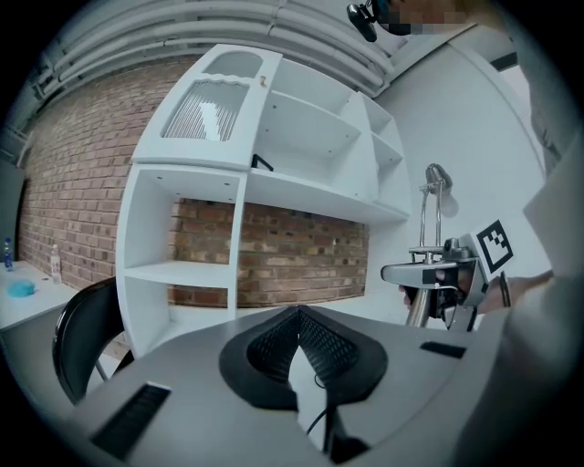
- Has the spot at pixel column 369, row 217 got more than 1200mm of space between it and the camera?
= Nope
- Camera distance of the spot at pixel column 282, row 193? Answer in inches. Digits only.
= 16
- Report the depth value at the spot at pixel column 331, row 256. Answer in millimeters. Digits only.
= 724
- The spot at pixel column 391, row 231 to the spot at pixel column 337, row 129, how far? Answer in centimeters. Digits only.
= 54
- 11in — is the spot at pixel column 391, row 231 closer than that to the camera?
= Nope
